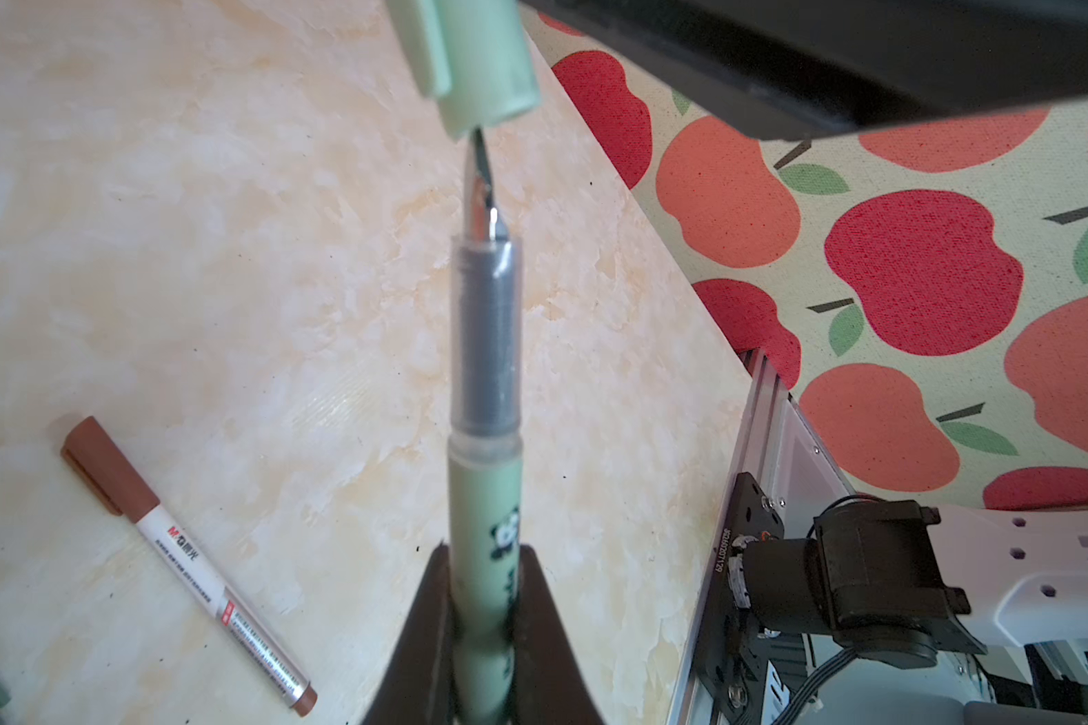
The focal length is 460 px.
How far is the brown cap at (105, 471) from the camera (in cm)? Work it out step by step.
Real size ≈ 4.1 cm
Opposite edges: (72, 429), (141, 517)
Size in the image = √((141 − 72)² + (517 − 429)²) = 112 px
Distance = focal length × real size / size in the image = 460 × 4.1 / 112 = 16.8 cm
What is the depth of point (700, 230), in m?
0.606
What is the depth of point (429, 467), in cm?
27.1
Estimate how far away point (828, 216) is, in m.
0.521
